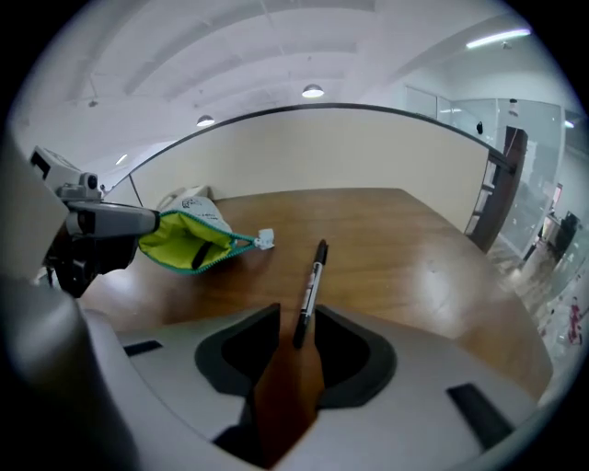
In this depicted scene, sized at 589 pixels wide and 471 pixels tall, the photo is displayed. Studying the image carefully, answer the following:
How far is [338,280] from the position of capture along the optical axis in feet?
0.502

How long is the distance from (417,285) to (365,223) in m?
0.149

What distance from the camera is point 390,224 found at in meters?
0.237

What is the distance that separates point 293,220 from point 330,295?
18.1 centimetres

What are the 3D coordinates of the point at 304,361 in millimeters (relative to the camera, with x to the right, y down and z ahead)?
(6, 101, 89)

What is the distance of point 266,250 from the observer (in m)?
0.212

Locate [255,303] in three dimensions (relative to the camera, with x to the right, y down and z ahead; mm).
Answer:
(-45, 73, 139)

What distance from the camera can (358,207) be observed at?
0.311 metres

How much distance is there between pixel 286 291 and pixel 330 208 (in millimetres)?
231

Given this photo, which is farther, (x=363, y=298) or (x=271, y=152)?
(x=271, y=152)

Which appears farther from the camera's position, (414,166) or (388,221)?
(414,166)

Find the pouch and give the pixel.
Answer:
[190, 241]

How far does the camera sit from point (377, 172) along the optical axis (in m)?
0.407

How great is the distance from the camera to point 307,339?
10.3 cm

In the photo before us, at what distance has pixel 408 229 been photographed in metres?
0.219

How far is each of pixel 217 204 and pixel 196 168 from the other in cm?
18.0

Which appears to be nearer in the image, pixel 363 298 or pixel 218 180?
pixel 363 298

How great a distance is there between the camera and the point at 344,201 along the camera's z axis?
0.351 m
